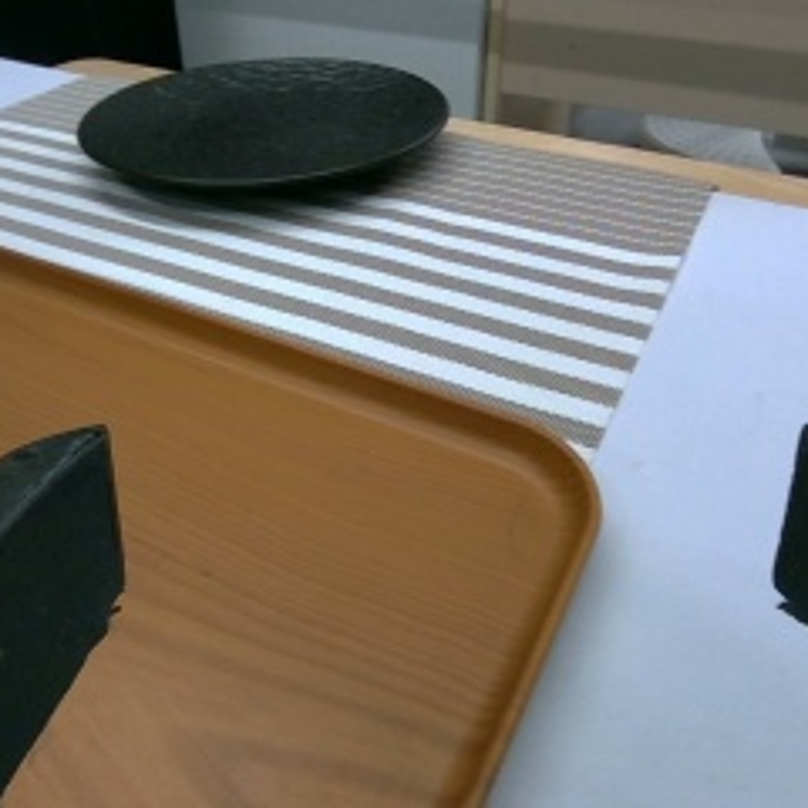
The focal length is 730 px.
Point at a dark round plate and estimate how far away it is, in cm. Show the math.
Position in the image: (271, 122)
Endpoints: (78, 136), (445, 111)
Size in the image = √((445 − 78)² + (136 − 111)²) = 368 px
Physical size ≈ 20.1 cm
Distance = focal length × physical size / size in the image = 730 × 20.1 / 368 = 39.9 cm
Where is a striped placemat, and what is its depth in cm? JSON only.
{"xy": [476, 267], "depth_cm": 31.9}
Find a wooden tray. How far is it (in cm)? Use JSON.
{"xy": [361, 520], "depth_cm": 20.6}
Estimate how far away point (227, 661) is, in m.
0.172
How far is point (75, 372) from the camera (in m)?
0.261
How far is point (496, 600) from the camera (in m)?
0.185
